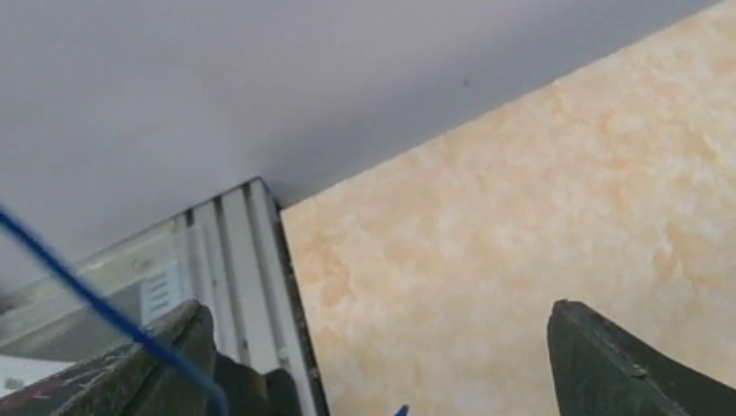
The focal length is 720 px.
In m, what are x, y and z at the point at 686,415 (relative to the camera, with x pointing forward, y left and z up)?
(0.084, -0.038, -0.025)

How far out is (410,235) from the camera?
1.882ft

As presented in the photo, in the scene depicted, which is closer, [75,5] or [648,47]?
[75,5]

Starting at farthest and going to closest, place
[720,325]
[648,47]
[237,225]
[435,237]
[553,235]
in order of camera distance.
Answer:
[237,225], [648,47], [435,237], [553,235], [720,325]

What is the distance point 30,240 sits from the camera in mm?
649

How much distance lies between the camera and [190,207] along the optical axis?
0.687m

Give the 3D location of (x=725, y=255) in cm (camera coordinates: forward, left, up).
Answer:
(46.2, -23.6, -3.1)

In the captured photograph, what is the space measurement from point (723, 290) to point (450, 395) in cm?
18.9

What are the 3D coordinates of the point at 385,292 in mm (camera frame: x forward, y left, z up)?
(549, -14, -64)

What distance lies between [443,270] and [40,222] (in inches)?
14.43

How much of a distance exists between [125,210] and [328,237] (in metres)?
0.199

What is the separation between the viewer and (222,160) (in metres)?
0.657

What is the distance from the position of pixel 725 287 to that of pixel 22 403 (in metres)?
0.450

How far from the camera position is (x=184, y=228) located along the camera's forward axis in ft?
2.211

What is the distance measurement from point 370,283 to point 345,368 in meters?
0.072

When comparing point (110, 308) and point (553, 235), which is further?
point (110, 308)

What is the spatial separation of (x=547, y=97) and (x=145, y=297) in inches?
15.27

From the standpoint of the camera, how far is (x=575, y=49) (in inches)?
26.16

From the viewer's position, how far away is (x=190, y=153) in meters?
0.644

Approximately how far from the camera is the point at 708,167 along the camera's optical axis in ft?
1.670

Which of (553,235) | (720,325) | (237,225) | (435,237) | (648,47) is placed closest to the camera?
(720,325)

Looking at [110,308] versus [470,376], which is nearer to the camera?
[470,376]

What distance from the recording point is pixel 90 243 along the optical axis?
68.4cm
